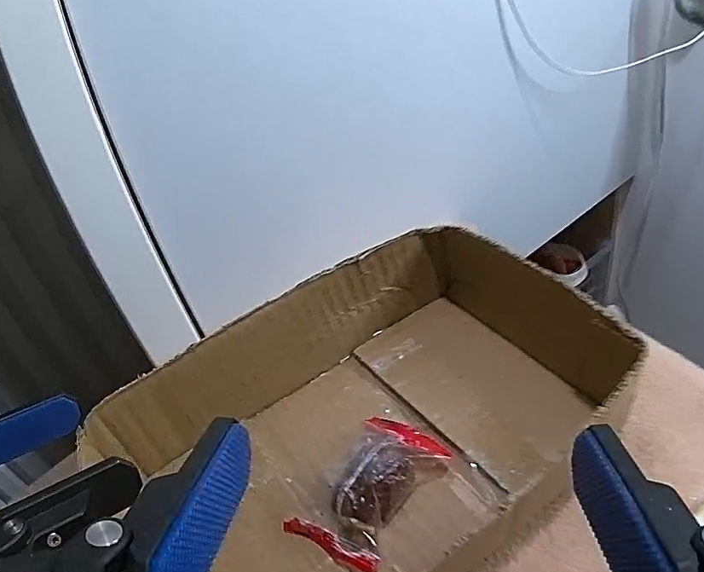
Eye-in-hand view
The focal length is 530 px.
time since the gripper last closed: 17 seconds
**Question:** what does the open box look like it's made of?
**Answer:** brown cardboard

**Question:** Is point (643, 531) more remote from the camera than point (206, 208)? (Y/N)
**Answer:** N

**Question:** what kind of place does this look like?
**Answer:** it looks like an indoor spot right beside a smooth white panel.

**Question:** Give me the range from the camera to the white cabinet at (318, 8).
**Answer:** 31.4 cm

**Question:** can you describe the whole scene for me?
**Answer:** an open cardboard box sits in front of a big white panel, with a clear packet with red ends lying inside it. blue and black gripper fingers reach in from the lower edges. a thin white cable hangs near the top right.

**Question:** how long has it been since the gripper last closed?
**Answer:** 17 seconds

**Question:** Work out how far point (55, 66) is from the white cabinet at (318, 8).
**Answer:** 17.3 cm

**Question:** Check which of point (19, 489) and point (452, 343) is farther from the camera.
**Answer:** point (19, 489)

